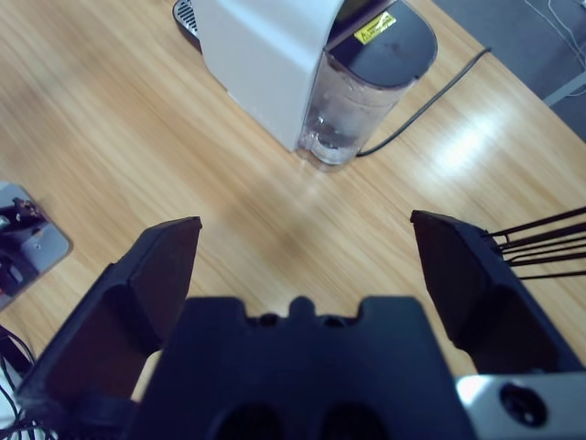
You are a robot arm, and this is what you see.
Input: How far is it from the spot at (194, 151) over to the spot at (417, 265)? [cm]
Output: 33.2 cm
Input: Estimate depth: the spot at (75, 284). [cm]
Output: 29.7 cm
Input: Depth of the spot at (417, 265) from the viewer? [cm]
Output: 36.9 cm
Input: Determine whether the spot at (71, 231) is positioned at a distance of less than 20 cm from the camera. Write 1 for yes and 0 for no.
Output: 0
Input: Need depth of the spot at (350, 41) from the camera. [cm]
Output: 22.2 cm
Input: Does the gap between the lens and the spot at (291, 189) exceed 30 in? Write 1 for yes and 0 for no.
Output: 0
